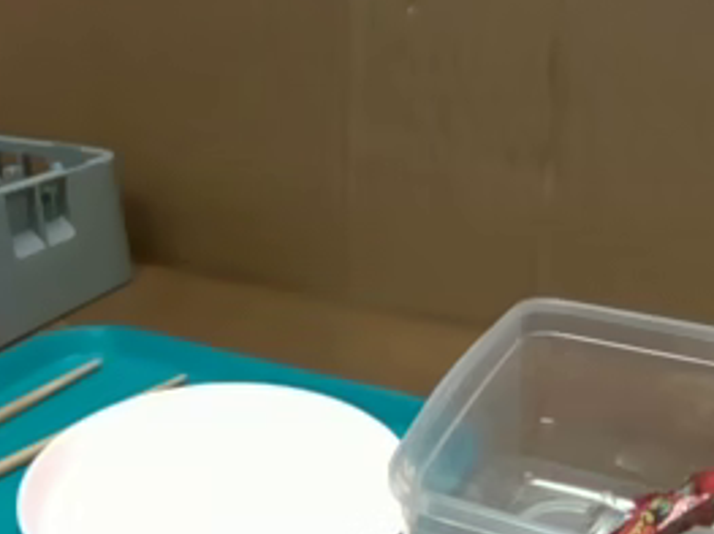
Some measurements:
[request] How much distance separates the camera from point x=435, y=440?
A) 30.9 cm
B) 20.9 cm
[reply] A)
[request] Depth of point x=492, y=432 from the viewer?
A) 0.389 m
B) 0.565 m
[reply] A)
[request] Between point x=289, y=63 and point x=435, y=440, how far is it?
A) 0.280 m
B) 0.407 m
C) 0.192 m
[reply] B)
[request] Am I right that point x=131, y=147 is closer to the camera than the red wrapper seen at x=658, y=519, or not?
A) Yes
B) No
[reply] B)
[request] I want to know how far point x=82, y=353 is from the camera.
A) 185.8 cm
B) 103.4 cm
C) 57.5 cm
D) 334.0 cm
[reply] C)
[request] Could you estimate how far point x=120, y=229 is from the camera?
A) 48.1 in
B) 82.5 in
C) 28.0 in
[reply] C)
